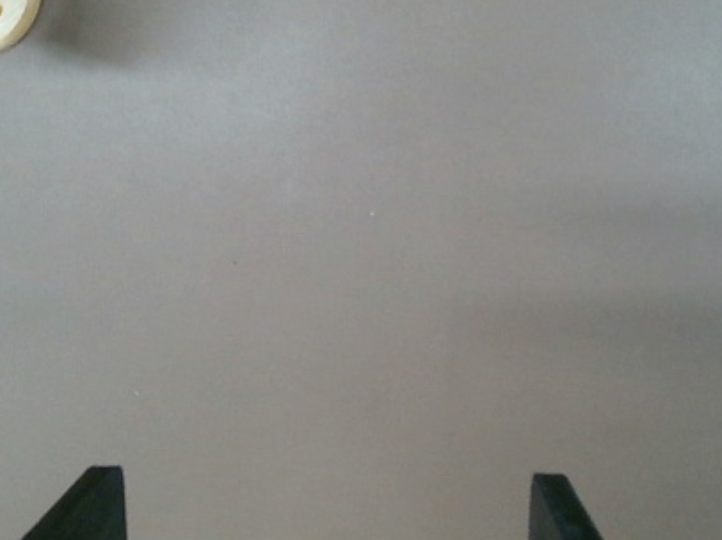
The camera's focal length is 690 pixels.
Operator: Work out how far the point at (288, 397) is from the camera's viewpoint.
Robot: 62.1 centimetres
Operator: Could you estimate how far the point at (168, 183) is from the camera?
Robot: 59.2 centimetres
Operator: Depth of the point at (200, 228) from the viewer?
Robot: 59.7 centimetres
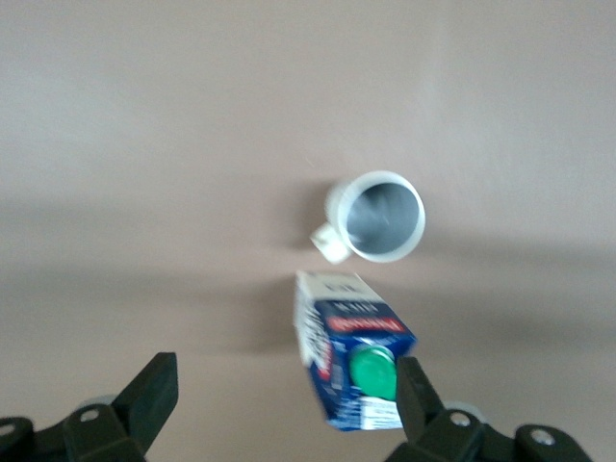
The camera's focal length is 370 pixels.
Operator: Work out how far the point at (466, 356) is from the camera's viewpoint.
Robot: 49.8 centimetres
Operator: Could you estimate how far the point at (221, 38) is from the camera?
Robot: 40.4 centimetres
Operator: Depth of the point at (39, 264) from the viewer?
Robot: 41.4 centimetres
